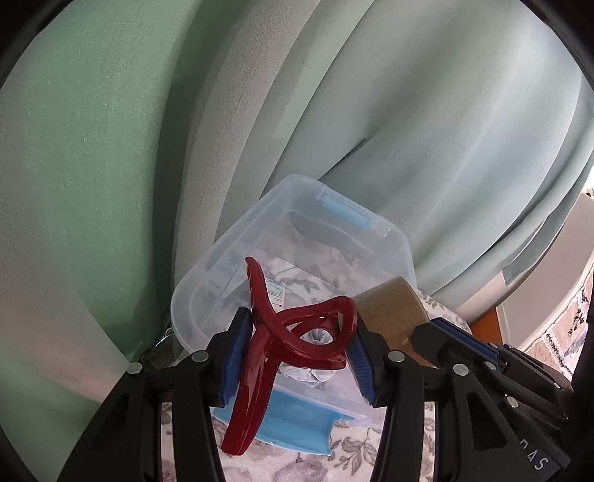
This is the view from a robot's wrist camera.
deeper of the spot at x=469, y=270 and the spot at x=251, y=157	the spot at x=469, y=270
spatial distance the spot at x=276, y=240 to the spot at x=469, y=270	44.9 centimetres
depth separation the spot at x=439, y=396 to the spot at x=114, y=140	6.4 centimetres
